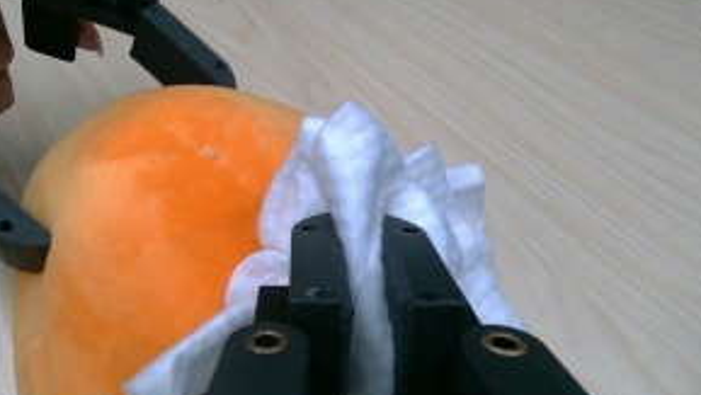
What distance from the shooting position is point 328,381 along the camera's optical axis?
73 millimetres

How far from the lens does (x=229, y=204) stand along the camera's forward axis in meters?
0.12

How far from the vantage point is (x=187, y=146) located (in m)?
0.12

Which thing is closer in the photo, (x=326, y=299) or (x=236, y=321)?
(x=326, y=299)

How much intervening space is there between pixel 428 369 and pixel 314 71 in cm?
27.3

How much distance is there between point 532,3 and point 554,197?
20.4 cm

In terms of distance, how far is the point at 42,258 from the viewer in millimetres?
117

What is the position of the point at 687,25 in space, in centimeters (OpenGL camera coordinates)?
(24.1, 12.4, -40.8)

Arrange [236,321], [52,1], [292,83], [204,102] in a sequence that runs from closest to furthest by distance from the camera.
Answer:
[236,321], [204,102], [52,1], [292,83]

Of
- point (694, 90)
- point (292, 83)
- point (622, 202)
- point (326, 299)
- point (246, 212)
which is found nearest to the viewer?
point (326, 299)

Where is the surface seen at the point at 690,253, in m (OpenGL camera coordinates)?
(0.154, -0.026, -0.254)

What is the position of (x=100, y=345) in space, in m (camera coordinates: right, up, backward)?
(-0.051, -0.030, -0.102)

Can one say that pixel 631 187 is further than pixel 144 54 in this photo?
Yes

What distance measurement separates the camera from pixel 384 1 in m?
0.40

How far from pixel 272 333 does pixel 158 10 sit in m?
0.15

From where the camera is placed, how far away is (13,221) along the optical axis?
12.3 cm

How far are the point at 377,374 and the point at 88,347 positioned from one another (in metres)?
0.06

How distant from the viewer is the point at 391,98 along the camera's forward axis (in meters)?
0.31

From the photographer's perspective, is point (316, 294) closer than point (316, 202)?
Yes

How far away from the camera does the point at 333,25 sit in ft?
1.20

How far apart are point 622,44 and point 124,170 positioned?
0.37 metres

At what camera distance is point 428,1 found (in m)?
0.40

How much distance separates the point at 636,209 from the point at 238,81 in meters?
0.22
